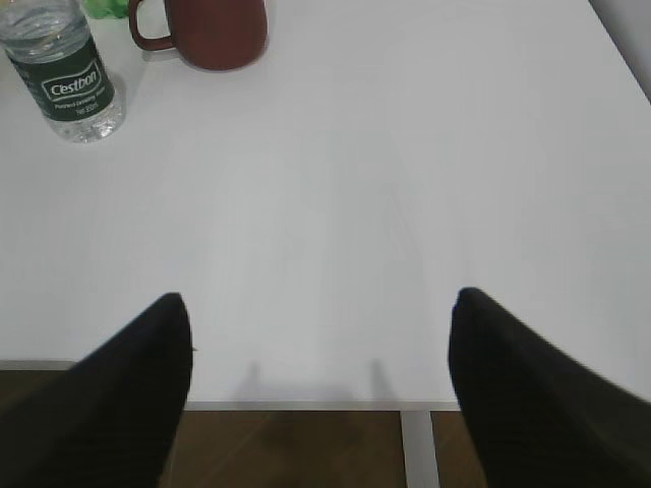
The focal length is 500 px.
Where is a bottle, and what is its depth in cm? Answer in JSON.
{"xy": [46, 40], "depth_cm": 33.9}
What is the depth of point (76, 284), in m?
0.34
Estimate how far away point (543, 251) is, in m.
0.35
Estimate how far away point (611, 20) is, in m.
0.50
